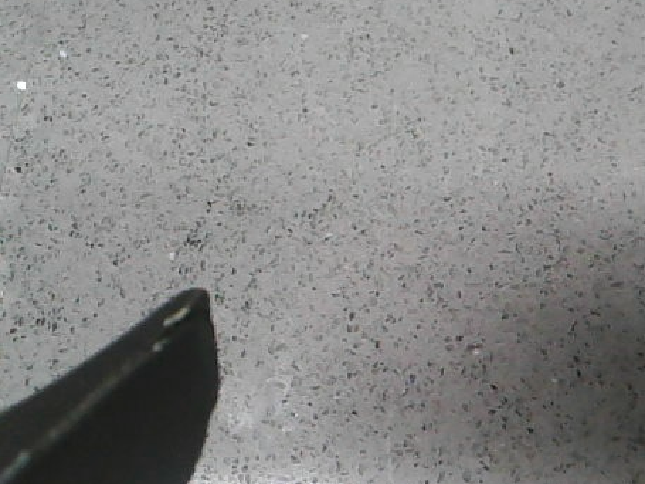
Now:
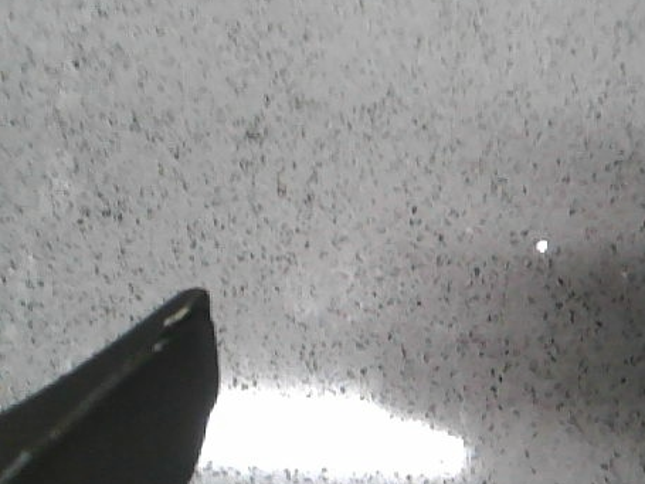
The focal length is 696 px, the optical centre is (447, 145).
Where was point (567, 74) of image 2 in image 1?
[499, 181]
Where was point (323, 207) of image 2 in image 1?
[261, 314]
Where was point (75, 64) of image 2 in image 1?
[18, 169]
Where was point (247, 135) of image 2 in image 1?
[187, 241]
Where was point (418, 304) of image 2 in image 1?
[353, 413]
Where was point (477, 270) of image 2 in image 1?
[412, 377]
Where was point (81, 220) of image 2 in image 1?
[14, 330]
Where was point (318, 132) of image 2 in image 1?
[258, 238]
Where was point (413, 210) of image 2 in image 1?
[350, 316]
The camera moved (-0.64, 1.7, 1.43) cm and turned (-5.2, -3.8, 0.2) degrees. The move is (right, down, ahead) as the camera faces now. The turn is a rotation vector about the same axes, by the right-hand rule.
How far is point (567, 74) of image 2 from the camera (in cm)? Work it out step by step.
In image 1: (499, 181)
Lens distortion: small
With the camera's turn undone = (499, 181) rotated by (5.2, 3.8, -0.2) degrees = (546, 118)
Parallax in y = 118 - 74 = 44 px
Pixels from centre = 118 - 145 = -27 px
Depth = (focal length * move down - pixels from centre * move ahead) / parallax = (696 * 1.7 - (-27) * 1.43) / 44 = (1183.2 - (-38.61)) / 44 = 1221.81 / 44 = 27.8 cm
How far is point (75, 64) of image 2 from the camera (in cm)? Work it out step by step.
In image 1: (18, 169)
Lens distortion: small
With the camera's turn undone = (18, 169) rotated by (5.2, 3.8, -0.2) degrees = (79, 107)
Parallax in y = 107 - 64 = 43 px
Pixels from centre = 107 - 145 = -38 px
Depth = (focal length * move down - pixels from centre * move ahead) / parallax = (696 * 1.7 - (-38) * 1.43) / 43 = (1183.2 - (-54.34)) / 43 = 1237.54 / 43 = 28.8 cm
